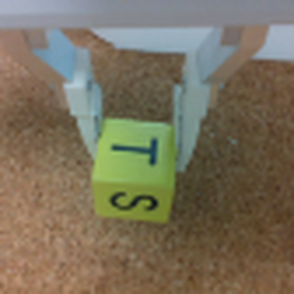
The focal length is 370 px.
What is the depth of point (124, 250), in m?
0.20
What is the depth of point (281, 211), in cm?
21.1
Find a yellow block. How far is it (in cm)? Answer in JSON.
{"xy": [134, 173], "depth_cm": 16.8}
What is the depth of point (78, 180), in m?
0.23
